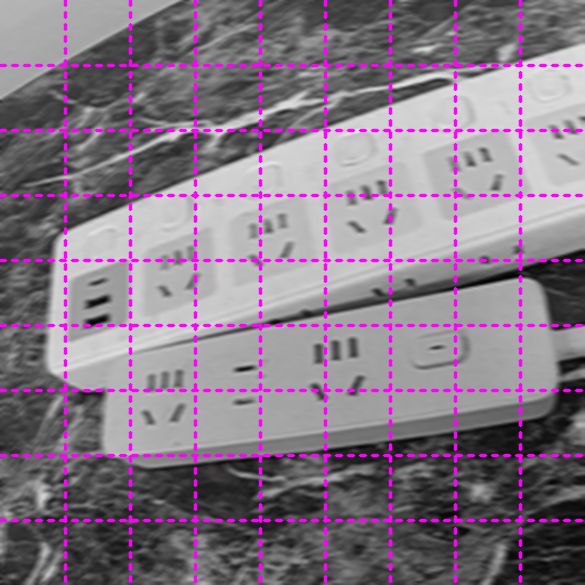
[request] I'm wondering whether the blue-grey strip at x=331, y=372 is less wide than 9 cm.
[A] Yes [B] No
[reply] [A] Yes
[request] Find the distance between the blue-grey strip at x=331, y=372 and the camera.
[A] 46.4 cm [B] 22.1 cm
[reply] [B] 22.1 cm
